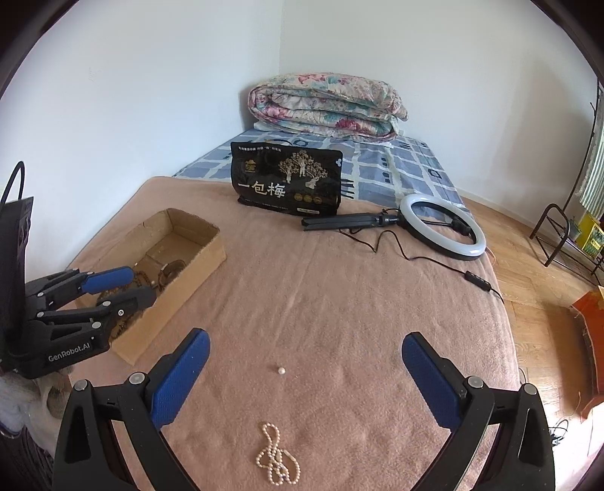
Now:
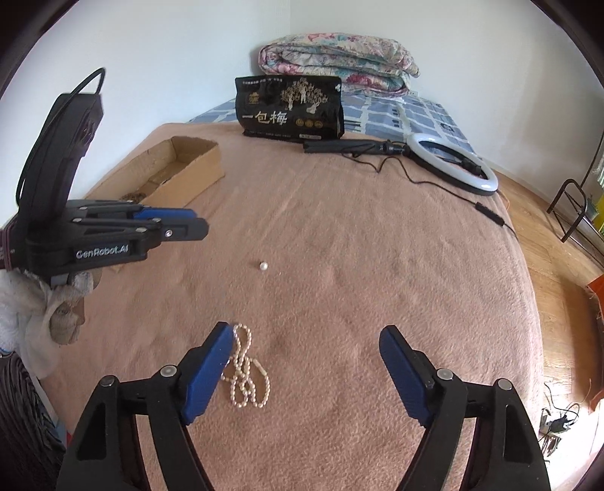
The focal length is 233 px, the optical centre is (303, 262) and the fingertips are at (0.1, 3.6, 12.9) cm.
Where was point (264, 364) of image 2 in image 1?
[292, 453]
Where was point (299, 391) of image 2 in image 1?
[323, 469]
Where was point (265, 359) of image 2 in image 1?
[292, 449]
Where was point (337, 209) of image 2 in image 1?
[341, 303]
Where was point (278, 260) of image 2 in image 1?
[293, 362]
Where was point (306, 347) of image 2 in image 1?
[325, 437]
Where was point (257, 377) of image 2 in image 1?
[288, 463]
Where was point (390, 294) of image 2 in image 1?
[390, 385]
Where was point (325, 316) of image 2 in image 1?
[338, 411]
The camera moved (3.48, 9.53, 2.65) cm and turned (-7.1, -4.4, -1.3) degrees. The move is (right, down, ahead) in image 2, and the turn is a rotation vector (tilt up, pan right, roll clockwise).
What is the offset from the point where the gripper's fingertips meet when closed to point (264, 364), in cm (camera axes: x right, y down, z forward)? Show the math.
In image 1: (292, 453)
Lens distortion: too large to triangulate
Estimated depth ≈ 19.5 cm
Right of the camera ≈ -3.6 cm
Down from the camera ≈ 9.3 cm
From the fingertips = (right, down, depth) − fingertips = (-3.6, 9.3, 19.5) − (0.1, 3.6, 12.9) = (-3.7, 5.7, 6.6) cm
Between the fingers? no
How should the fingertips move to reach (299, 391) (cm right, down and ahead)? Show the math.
In image 1: (323, 469)
Lens distortion: too large to triangulate
Estimated depth ≈ 18.1 cm
Right of the camera ≈ -0.4 cm
Down from the camera ≈ 11.3 cm
From the fingertips = (right, down, depth) − fingertips = (-0.4, 11.3, 18.1) − (0.1, 3.6, 12.9) = (-0.5, 7.7, 5.2) cm
Between the fingers? no
